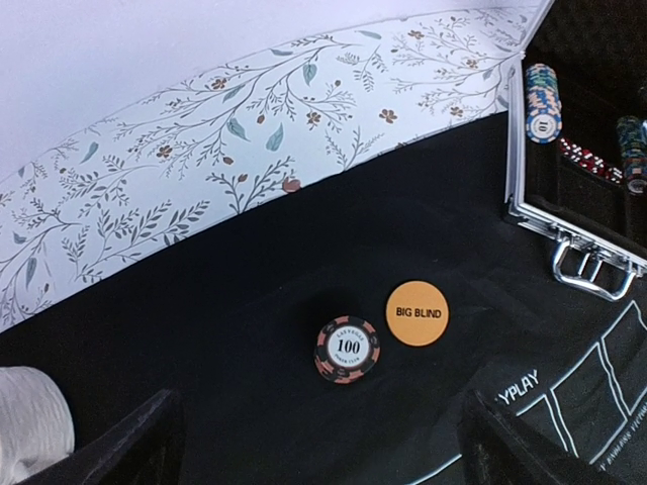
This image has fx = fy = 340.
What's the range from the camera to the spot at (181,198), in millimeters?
275 mm
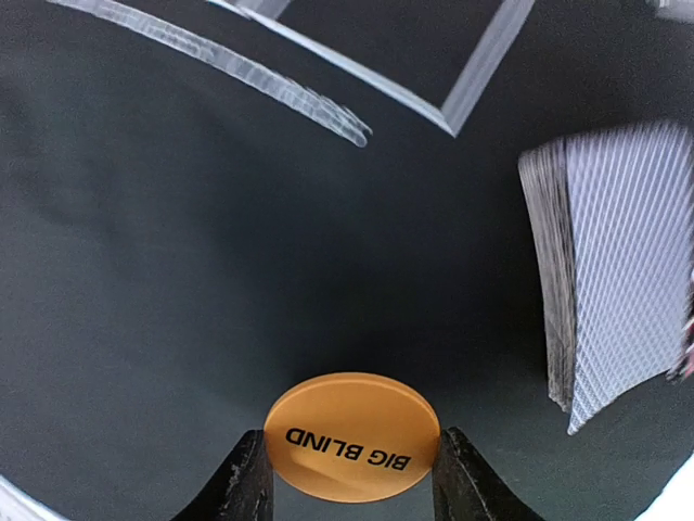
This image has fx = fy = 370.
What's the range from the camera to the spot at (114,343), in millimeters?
120 mm
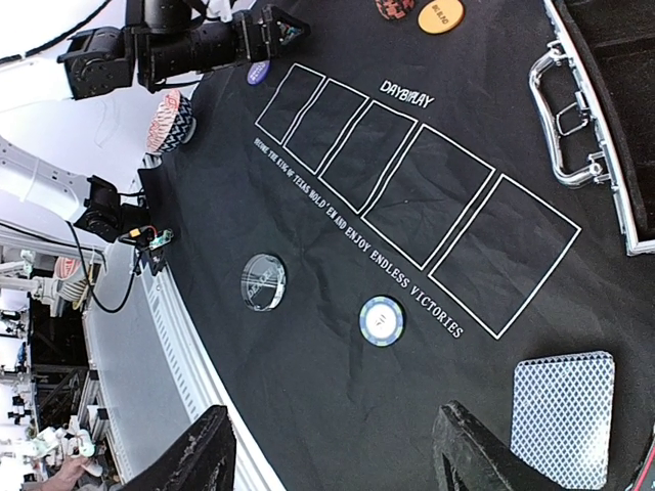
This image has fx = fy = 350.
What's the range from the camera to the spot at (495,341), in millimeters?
215 mm
